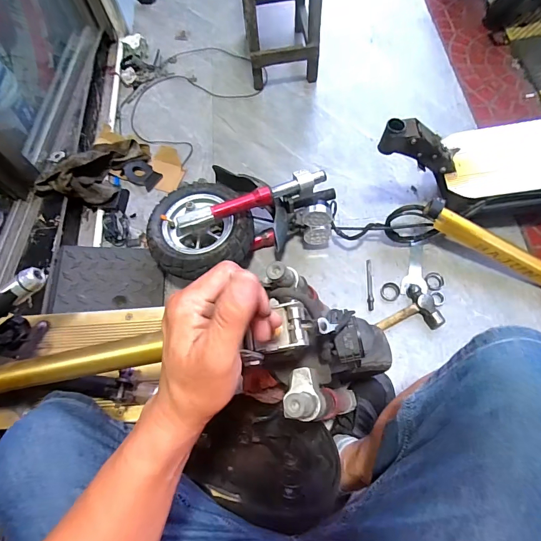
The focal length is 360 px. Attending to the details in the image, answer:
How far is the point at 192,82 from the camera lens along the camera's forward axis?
3.998 feet

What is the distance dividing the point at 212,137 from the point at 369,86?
543 millimetres

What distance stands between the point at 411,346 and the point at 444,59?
0.974m

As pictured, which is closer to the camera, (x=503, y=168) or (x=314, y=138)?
(x=503, y=168)

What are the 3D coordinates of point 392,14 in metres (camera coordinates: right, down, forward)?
(0.442, -0.930, 1.306)

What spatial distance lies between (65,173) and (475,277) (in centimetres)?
107.3

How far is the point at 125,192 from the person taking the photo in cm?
102.9

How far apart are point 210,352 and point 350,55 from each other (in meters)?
1.309

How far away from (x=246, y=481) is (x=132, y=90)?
1.226 m

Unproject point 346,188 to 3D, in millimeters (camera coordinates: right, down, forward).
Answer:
(214, -232, 1011)

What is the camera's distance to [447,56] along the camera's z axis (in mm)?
1192

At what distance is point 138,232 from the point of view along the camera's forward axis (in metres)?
0.994

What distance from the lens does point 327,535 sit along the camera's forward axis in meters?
0.432

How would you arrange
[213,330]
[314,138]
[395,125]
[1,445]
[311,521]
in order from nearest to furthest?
[213,330] → [1,445] → [311,521] → [395,125] → [314,138]

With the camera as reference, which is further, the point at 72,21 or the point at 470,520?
the point at 72,21

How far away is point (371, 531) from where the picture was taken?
15.90 inches

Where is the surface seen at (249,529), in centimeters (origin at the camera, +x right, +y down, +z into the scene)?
(-2.7, 32.5, 45.2)

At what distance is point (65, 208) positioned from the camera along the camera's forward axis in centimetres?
95.6

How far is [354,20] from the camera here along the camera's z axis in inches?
51.12

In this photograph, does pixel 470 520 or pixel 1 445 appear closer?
pixel 470 520

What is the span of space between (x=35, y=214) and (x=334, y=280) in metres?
0.797

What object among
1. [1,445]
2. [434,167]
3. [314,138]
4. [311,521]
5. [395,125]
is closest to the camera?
[1,445]

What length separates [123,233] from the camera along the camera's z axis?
3.232 feet
